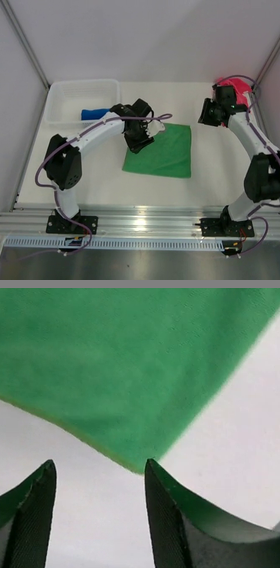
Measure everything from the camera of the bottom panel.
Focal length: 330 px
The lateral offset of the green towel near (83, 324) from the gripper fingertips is 9 millimeters to the left.
